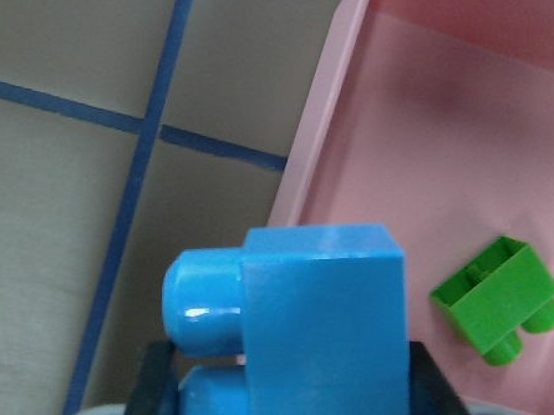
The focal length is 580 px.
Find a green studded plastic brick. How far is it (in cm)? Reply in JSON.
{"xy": [506, 289], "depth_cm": 34.6}
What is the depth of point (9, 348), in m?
0.352
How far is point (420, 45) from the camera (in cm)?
37.3
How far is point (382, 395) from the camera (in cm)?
12.9
